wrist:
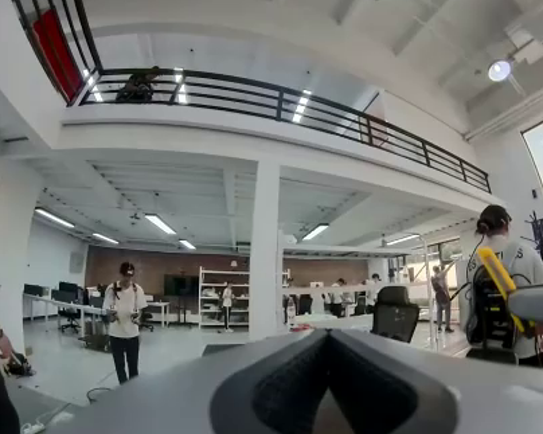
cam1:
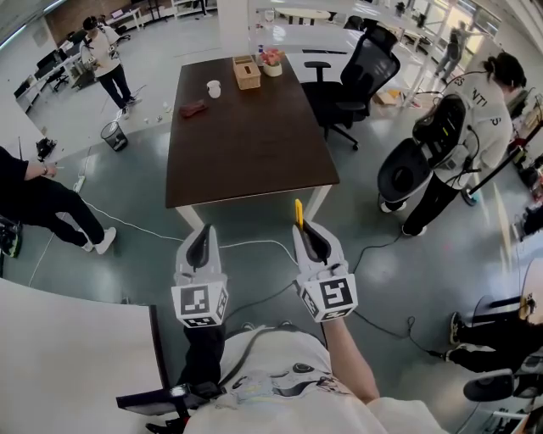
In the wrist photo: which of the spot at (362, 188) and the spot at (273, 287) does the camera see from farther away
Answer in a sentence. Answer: Looking at the spot at (362, 188) and the spot at (273, 287), the one further back is the spot at (362, 188).
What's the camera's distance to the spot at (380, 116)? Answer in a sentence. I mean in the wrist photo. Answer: The spot at (380, 116) lies at roughly 3.19 m from the camera.
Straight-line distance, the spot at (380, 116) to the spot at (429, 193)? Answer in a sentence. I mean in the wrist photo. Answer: The spot at (380, 116) and the spot at (429, 193) sit about 1.87 m from each other.
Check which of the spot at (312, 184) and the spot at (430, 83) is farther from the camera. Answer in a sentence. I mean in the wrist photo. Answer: Between the spot at (312, 184) and the spot at (430, 83), the one lying at greater depth is the spot at (430, 83).
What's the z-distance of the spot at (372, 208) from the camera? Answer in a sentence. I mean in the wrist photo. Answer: Relative to the camera, the spot at (372, 208) sits at a depth of 3.35 m.
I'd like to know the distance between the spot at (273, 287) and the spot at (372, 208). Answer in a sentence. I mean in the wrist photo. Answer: distance from the spot at (273, 287) to the spot at (372, 208) is roughly 2.63 m
